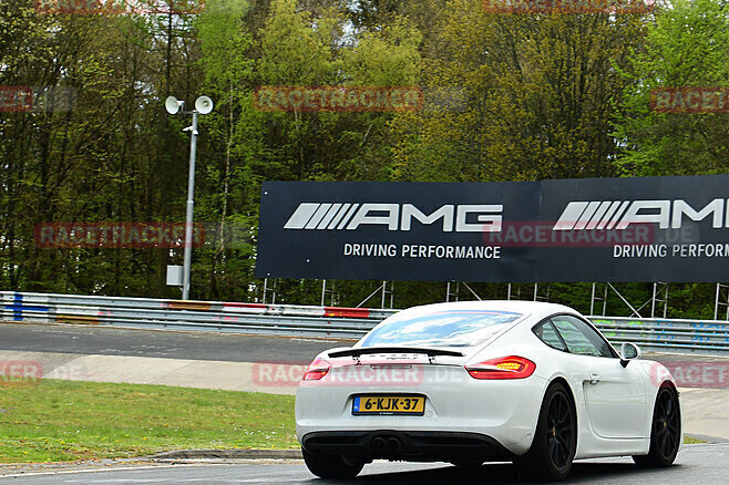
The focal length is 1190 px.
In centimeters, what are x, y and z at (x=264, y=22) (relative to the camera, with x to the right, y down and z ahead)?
(-439, -963, 5234)

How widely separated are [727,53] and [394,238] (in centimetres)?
1711

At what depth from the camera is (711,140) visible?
137 feet

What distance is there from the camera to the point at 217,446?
533 inches

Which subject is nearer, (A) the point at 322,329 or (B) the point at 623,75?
(A) the point at 322,329

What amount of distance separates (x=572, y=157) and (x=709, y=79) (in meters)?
5.79

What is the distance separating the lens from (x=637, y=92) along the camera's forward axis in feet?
148

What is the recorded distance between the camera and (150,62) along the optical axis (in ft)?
166

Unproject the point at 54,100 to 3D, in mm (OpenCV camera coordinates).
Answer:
(-11762, -5406, 45322)

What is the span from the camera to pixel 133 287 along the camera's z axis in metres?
47.9

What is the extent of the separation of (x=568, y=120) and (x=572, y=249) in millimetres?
12117

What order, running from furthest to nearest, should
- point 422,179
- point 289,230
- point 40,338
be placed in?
point 422,179, point 289,230, point 40,338

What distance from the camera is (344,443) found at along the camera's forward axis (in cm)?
866

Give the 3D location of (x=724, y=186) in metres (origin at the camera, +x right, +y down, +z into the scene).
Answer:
(9.51, -1.48, 31.55)

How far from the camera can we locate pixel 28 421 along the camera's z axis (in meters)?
15.5

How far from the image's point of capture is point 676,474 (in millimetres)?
9787

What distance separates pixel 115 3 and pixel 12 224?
31.4ft

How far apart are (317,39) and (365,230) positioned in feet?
51.2

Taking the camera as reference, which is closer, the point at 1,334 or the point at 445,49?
the point at 1,334

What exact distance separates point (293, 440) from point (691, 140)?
102ft

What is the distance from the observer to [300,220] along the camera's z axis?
1477 inches

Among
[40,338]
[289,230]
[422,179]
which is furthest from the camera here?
[422,179]

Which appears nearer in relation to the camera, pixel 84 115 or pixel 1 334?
pixel 1 334
